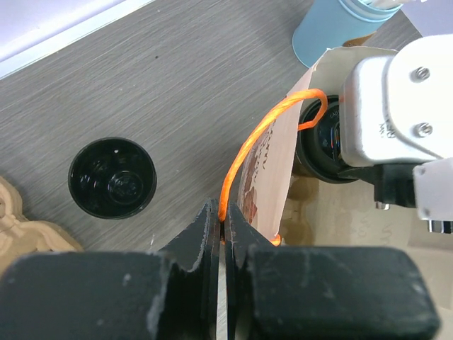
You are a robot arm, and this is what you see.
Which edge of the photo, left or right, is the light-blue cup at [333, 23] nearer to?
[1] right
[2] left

1

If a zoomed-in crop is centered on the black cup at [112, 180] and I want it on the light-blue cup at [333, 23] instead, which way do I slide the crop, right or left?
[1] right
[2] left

1

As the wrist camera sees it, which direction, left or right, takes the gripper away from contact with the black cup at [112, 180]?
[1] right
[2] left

1

